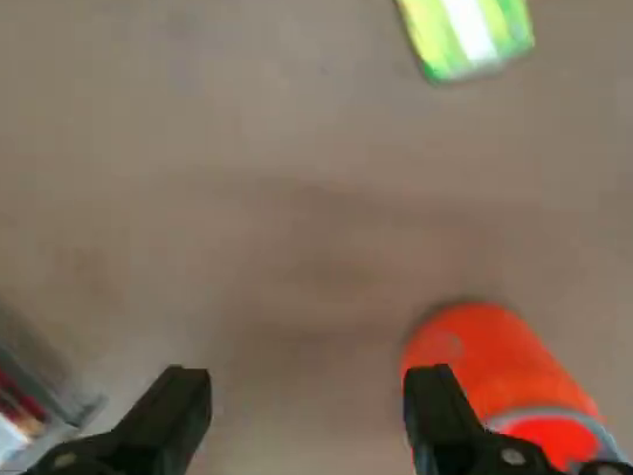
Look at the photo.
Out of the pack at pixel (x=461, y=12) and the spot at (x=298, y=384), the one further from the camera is the spot at (x=298, y=384).
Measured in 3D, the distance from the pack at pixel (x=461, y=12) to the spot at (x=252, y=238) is 33 cm.
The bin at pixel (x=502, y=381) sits 40 cm from the camera.
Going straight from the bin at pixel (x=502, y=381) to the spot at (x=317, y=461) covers 34 cm.
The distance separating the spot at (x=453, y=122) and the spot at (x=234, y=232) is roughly 29 cm.
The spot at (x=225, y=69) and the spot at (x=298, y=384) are 40 cm apart.
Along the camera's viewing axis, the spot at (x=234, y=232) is 55 cm out.
